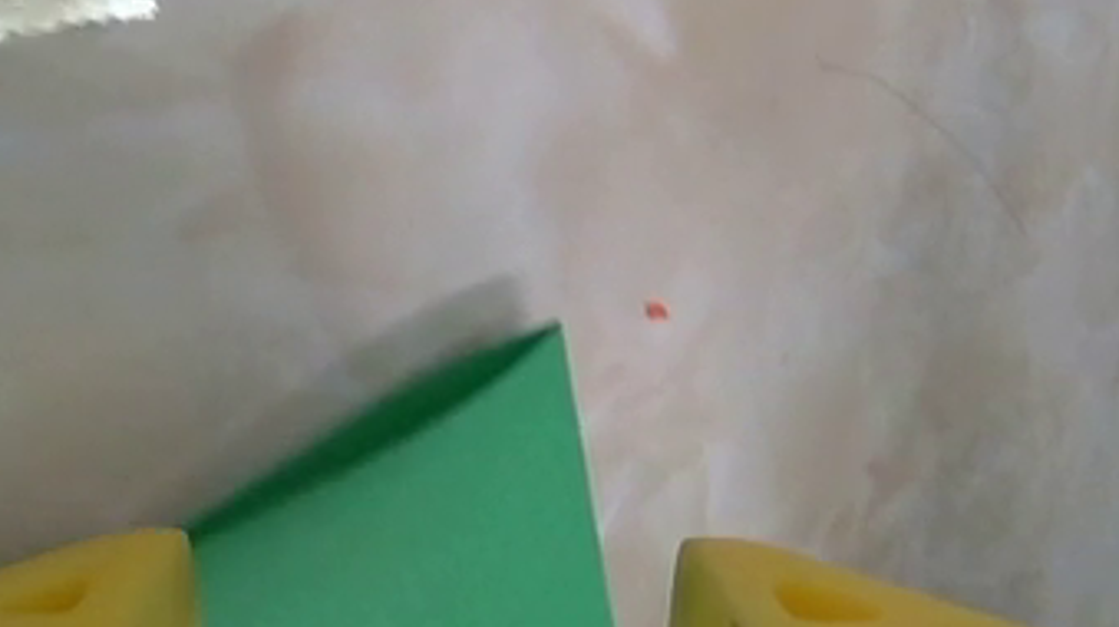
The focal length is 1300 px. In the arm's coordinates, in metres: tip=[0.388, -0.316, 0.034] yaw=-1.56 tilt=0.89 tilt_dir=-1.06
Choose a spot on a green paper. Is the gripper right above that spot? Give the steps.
Green paper: at (404, 589)
Where the gripper would land: (289, 537)
Gap right in the image ≈ 0.012 m
Gap up in the image ≈ -0.007 m
Image right, in the arm's axes = (cos(yaw), sin(yaw)) = (cos(-1.56), sin(-1.56)) = (0.011, -1.000)
Image up, in the arm's axes = (-sin(yaw), cos(yaw)) = (1.000, 0.011)
Move = gap right × image right + gap up × image up = 0.012 × (0.011, -1.000) + (-0.007) × (1.000, 0.011) = (-0.007, -0.012) m
New position = tip + move = (0.388, -0.316) + (-0.007, -0.012) = (0.381, -0.328) m
Distance to move = √((-0.007)² + (-0.012)²) = 0.014 m
Lined up (within 0.02 m)? 0.014 < 0.02, so yes
